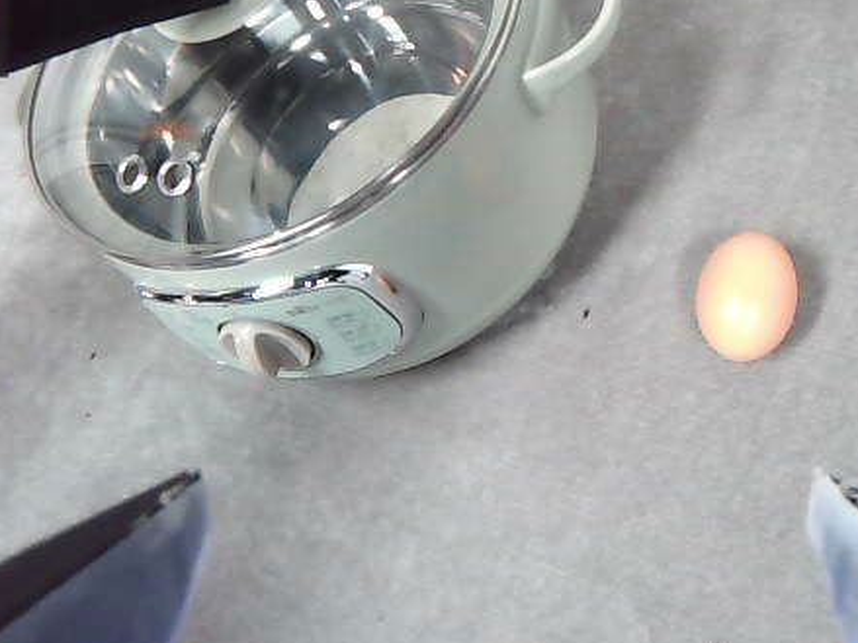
Checking: how far is the pot from my camera right now? No need to be exact. Reply in plain English.
Answer:
Roughly 50 cm from the viewpoint.
Could you estimate how far the egg is from the camera? No need to be exact. Reply in plain English.
Answer:
37 cm from the camera.
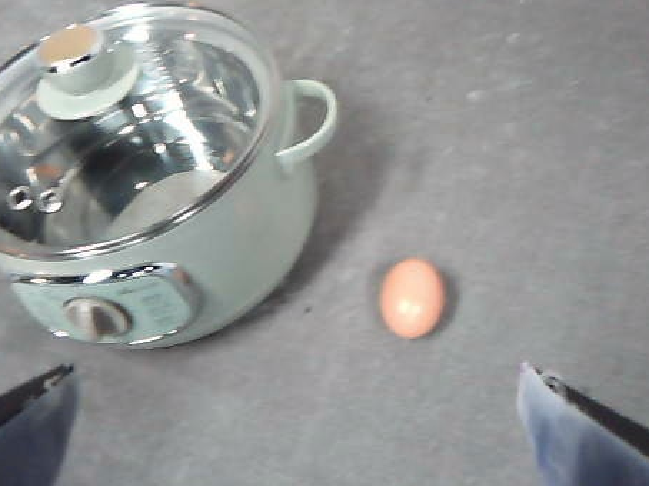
Checking: how far is the lid from my camera right now? No need to be exact. Reply in plain English.
Answer:
Roughly 51 cm from the viewpoint.
Could you estimate how far the egg is from the camera? No need to be exact. Reply in plain English.
Answer:
43 cm from the camera.
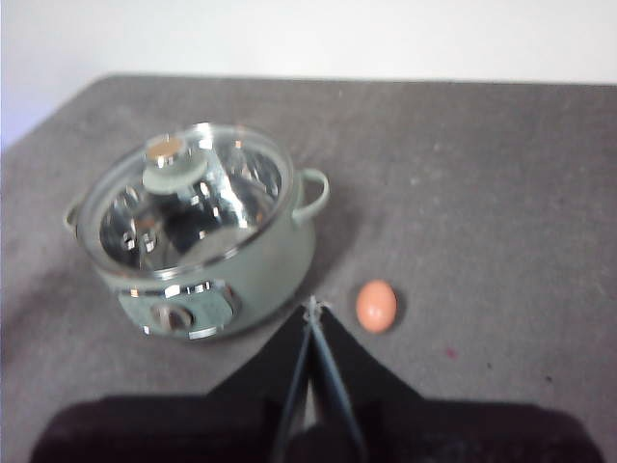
Checking: how far is the pot from my camera right now? No need to be exact. Reply in plain English.
Answer:
Roughly 57 cm from the viewpoint.
Could you estimate how far the lid is from the camera? No need to be exact. Reply in plain English.
Answer:
55 cm from the camera.
